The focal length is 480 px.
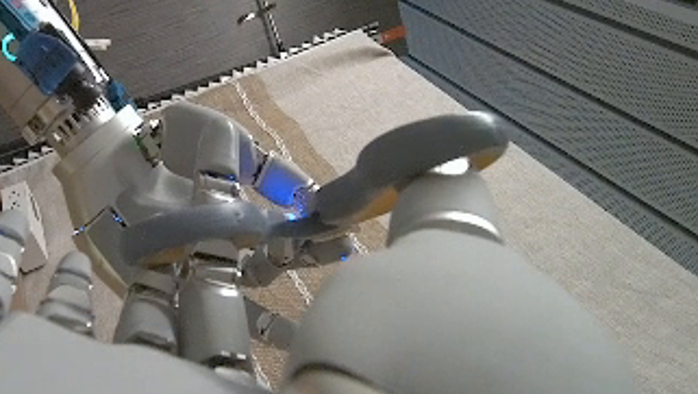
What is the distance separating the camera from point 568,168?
1.781 meters

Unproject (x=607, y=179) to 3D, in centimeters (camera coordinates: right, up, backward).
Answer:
(73.0, 3.9, -168.5)

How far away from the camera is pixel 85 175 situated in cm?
27.4

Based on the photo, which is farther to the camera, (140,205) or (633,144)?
(633,144)

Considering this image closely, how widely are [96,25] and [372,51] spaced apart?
1.047m

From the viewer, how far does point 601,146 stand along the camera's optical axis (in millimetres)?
1669

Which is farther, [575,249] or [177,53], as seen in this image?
[177,53]

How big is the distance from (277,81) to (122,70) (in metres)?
0.893

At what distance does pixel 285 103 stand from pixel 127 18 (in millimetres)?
990

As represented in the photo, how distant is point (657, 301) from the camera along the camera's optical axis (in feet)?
2.290

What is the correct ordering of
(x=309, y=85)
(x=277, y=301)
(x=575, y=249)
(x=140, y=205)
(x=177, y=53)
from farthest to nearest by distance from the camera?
(x=177, y=53)
(x=309, y=85)
(x=575, y=249)
(x=277, y=301)
(x=140, y=205)

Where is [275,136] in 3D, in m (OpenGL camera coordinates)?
(-0.144, 0.106, -0.918)

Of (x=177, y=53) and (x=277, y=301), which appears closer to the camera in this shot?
(x=277, y=301)

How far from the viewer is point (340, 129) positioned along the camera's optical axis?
93.5 cm

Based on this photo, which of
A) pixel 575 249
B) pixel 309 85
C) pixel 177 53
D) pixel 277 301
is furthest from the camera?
pixel 177 53

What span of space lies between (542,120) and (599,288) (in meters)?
1.182

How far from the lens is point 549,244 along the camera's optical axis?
0.759 m

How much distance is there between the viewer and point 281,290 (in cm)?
67.9

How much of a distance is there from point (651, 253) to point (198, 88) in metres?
0.807

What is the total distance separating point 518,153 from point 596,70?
856 millimetres

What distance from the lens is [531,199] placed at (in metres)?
0.820

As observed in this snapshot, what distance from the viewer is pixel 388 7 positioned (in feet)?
6.977

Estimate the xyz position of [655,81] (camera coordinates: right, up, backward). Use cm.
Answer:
(74.4, 26.3, -149.3)
